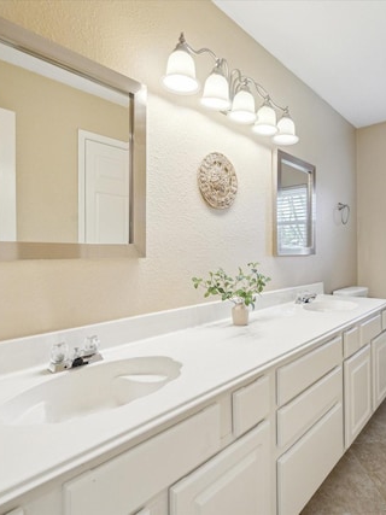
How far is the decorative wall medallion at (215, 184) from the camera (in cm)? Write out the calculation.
Endpoints: (216, 151), (217, 210)
Physical size: about 31.7 cm
Apparent size = sqrt((217 - 216)^2 + (210 - 151)^2) = 59 px
Focal length: about 320 px
Depth = focal length * physical size / apparent size = 320 * 31.7 / 59 = 171.9 cm
